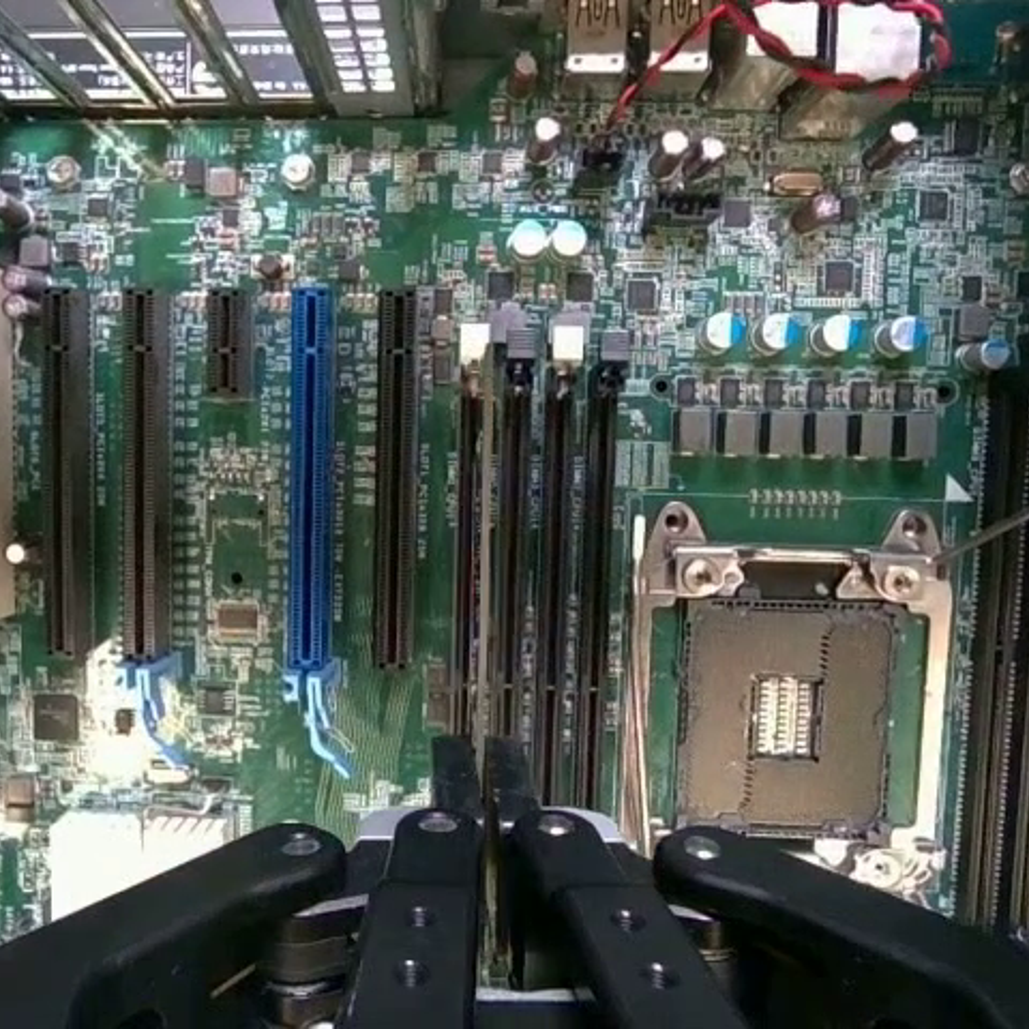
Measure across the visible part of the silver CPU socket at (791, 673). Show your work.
Physical size: about 7.5 cm
Opposite edges: (633, 665), (946, 681)
Size in pixels = sqrt((946 - 633)^2 + (681 - 665)^2) = 313 px
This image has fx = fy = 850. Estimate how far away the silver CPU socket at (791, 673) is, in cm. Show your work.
Distance = focal length * physical size / size in pixels = 850 * 7.5 / 313 = 20.4 cm
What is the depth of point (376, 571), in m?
0.199
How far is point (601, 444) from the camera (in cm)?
20.0
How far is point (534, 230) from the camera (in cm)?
19.3
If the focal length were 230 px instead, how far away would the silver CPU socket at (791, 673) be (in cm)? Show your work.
Distance = focal length * physical size / size in pixels = 230 * 7.5 / 313 = 5.5 cm
